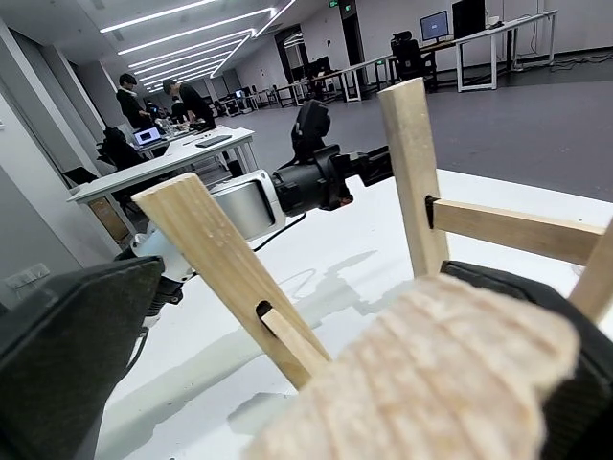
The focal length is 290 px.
**Question:** depth of pixel x=450, y=221
**Answer:** 25.1 centimeters

**Question:** distance from camera to pixel x=192, y=175?
**Answer:** 20.1 centimeters

**Question:** How far back from the lens is pixel x=229, y=236?
**Answer:** 20.9 centimeters

**Question:** Find the real distance, not the image one, between pixel x=232, y=272 and pixel x=152, y=207.
**Answer:** 6.7 centimeters

**Question:** Which object has the greater depth, pixel x=462, y=402 or pixel x=187, y=380?
**Answer:** pixel x=187, y=380

